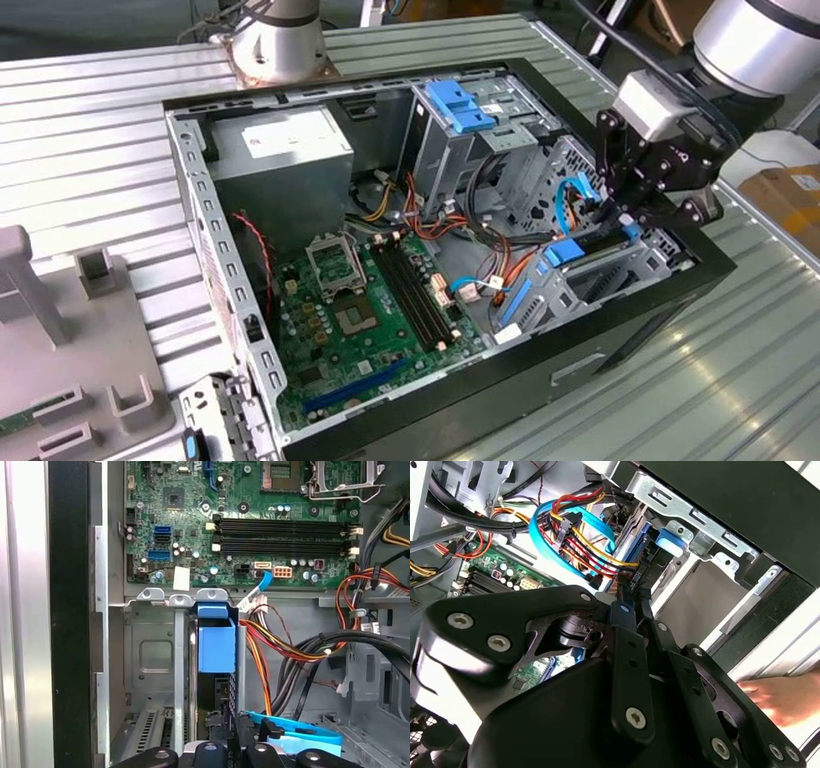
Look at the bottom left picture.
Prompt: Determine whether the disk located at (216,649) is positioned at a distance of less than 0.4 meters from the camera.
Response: Yes

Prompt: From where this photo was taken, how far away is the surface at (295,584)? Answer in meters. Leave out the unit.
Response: 0.313

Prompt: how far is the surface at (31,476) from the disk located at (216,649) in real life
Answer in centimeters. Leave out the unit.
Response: 28.7

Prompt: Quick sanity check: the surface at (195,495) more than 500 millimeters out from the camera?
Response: No

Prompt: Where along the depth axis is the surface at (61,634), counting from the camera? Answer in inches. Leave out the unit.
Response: 5.8

